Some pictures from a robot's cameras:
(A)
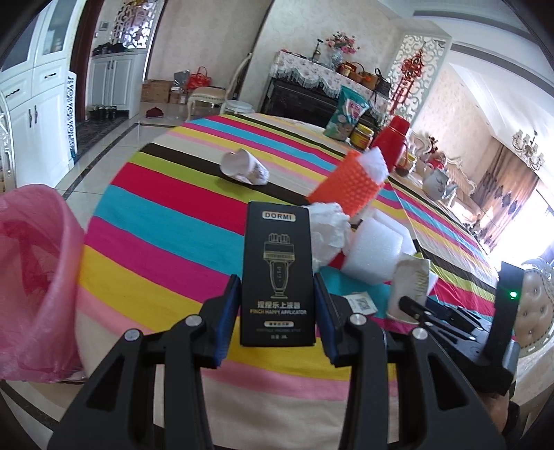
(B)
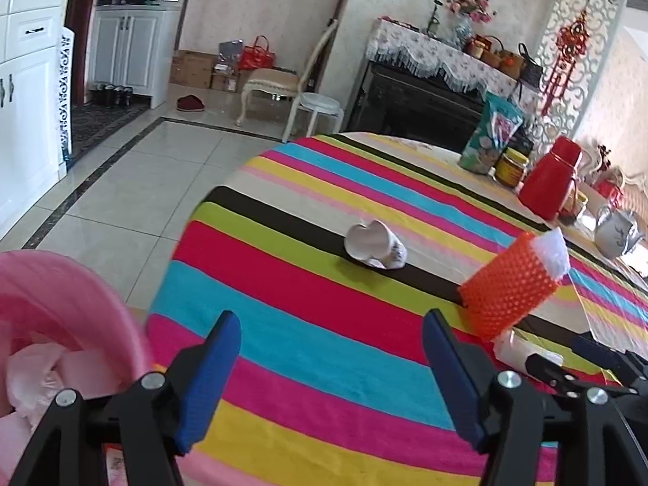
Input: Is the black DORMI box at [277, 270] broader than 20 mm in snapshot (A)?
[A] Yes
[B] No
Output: A
